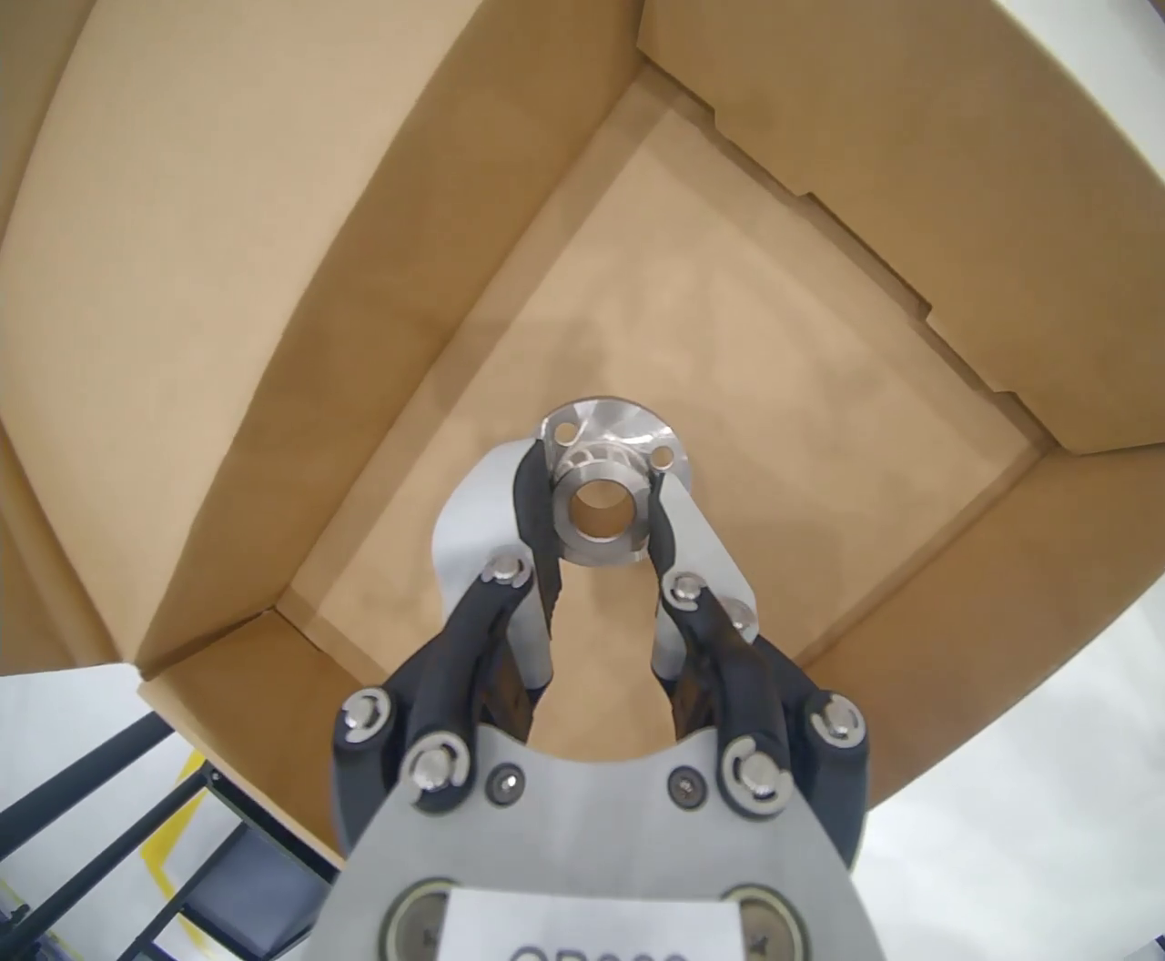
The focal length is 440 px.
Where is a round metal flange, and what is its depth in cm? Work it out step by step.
Position in the image: (596, 439)
Edge pixels: (603, 397), (635, 560)
Size in pixels = sqrt((635 - 603)^2 + (560 - 397)^2) = 166 px
True size: about 5.2 cm
Depth = focal length * true size / size in pixels = 440 * 5.2 / 166 = 13.8 cm
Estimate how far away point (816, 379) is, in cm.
15.5
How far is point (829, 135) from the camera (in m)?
0.123
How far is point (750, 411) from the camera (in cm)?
16.0
